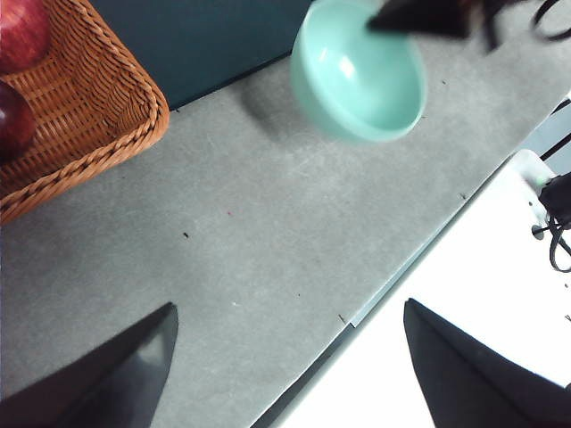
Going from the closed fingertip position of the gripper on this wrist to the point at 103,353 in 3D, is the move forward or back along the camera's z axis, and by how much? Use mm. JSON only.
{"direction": "back", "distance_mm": 33}

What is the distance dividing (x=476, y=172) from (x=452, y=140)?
0.049 meters

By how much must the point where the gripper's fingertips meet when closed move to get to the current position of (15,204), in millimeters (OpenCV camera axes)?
(-174, -36, 131)

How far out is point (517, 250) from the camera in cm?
47.0

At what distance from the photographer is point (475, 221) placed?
18.30 inches

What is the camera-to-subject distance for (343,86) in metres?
0.403

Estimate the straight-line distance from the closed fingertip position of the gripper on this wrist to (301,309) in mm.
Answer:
244

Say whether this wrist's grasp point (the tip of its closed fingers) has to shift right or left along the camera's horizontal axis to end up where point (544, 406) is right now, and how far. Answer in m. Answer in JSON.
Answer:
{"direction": "right", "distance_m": 0.042}

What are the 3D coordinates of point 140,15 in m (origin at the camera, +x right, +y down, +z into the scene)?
(-0.149, -0.195, 0.399)

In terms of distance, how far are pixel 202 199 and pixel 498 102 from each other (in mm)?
431

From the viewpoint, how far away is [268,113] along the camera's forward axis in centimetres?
41.8

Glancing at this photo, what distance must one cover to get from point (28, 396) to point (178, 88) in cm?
35.4

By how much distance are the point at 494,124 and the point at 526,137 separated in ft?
0.177

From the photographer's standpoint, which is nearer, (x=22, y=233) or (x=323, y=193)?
(x=22, y=233)

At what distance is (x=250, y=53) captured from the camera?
1.414ft

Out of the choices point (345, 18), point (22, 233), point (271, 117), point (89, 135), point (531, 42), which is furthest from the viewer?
point (531, 42)

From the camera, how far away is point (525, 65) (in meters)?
0.606

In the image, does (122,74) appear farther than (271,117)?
No

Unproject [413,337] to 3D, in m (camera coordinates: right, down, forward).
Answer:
(0.033, 0.034, 0.111)

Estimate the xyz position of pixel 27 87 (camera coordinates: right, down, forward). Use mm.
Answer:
(-216, -104, 332)

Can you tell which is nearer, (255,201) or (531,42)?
(255,201)

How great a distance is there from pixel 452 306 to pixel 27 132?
40.3 centimetres

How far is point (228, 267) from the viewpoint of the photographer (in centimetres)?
35.1

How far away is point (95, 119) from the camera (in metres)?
0.344

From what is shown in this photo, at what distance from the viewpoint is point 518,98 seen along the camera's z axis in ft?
1.879

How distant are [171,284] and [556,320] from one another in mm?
419

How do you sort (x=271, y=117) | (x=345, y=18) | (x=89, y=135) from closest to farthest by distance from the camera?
1. (x=89, y=135)
2. (x=345, y=18)
3. (x=271, y=117)
